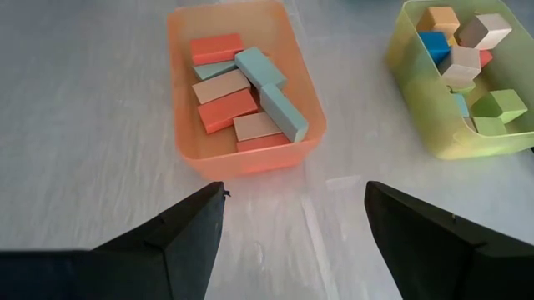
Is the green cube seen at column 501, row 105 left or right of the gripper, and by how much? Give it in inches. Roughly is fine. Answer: Best guess: 10 in right.
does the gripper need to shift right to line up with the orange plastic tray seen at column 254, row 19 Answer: No.
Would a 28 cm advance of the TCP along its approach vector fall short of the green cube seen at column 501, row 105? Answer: No.
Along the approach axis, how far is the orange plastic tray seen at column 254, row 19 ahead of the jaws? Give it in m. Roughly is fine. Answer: 0.25 m ahead.
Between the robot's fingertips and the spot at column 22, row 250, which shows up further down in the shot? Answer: In the shot, the spot at column 22, row 250 appears further down.
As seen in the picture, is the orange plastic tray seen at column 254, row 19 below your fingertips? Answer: No.
